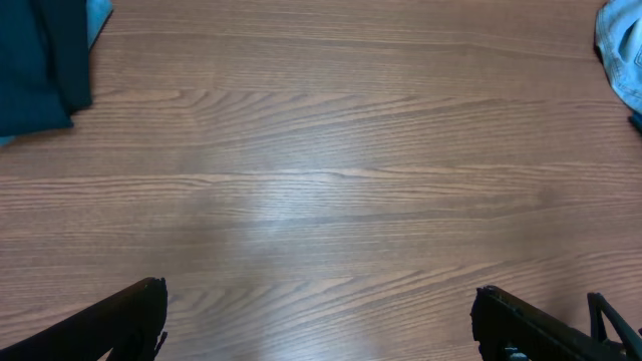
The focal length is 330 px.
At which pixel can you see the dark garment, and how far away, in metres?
(40, 59), 0.364 metres

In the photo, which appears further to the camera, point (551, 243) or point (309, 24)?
point (551, 243)

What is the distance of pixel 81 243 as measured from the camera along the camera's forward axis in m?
0.42

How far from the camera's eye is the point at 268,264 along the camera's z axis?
46.3cm

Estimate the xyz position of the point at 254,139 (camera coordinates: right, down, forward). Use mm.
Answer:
(-100, -61, 481)

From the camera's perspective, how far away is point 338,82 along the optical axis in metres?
0.52

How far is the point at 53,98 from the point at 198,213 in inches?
8.47

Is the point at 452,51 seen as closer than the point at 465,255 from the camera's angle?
No

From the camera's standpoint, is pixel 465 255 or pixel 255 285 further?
pixel 465 255

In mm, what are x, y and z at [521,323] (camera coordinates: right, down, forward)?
(45, 32, 74)

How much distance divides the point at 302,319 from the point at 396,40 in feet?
1.55

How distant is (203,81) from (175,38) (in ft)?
0.25

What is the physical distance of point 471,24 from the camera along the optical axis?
0.59 meters

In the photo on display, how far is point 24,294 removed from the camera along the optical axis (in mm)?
398

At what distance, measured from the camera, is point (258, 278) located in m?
0.46

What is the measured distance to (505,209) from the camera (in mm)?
556

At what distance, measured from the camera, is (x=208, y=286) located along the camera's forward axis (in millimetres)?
443

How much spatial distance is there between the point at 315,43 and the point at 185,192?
30.4 cm
